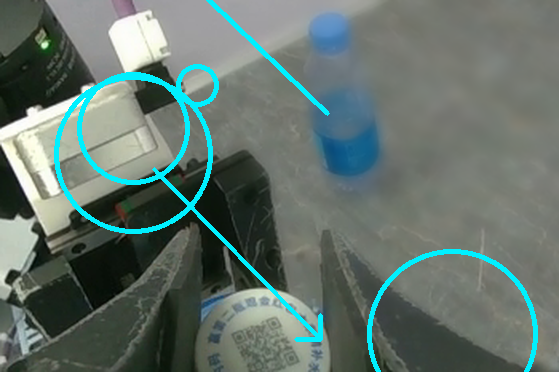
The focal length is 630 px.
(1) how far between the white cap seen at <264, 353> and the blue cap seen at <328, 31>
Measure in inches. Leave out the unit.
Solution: 16.4
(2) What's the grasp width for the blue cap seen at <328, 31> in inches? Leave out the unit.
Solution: 1.3
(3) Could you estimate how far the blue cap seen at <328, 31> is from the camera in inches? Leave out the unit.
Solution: 19.9
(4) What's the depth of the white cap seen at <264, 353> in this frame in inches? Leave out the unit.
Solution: 4.6
